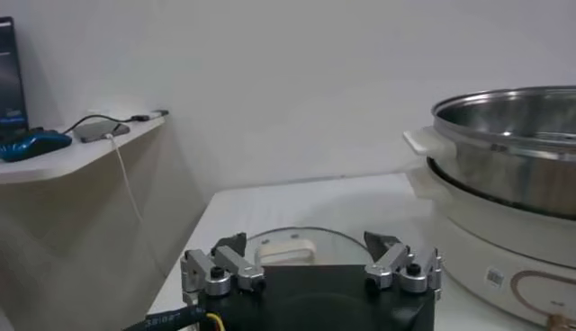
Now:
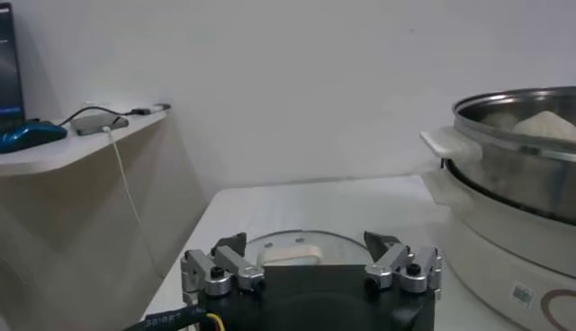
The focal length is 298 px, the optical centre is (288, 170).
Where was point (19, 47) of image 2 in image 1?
[20, 58]
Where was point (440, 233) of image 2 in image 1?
[426, 226]
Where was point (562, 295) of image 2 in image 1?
[527, 276]
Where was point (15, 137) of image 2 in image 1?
[24, 146]
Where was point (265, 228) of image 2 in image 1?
[261, 226]
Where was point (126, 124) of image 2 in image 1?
[127, 131]
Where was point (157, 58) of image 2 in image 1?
[154, 66]
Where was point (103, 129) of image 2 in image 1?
[106, 136]
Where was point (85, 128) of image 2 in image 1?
[89, 135]
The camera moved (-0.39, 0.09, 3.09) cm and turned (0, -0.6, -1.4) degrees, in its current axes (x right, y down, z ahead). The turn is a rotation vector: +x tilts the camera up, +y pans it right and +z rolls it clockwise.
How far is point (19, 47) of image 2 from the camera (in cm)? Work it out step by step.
Same point in image 1: (20, 58)
Lens distortion: small
Without the rotation = (20, 58) rotated by (0, 0.6, 1.4) degrees = (28, 53)
Disparity in x = 28 − 19 = 9 px, too small to triangulate
Estimated depth ≈ 68.1 cm
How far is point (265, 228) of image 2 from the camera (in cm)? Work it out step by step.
Same point in image 1: (261, 226)
Lens distortion: small
Without the rotation = (261, 226) rotated by (0, 0.6, 1.4) degrees = (263, 225)
Disparity in y = 225 − 228 = -3 px, too small to triangulate
Estimated depth ≈ 57.4 cm
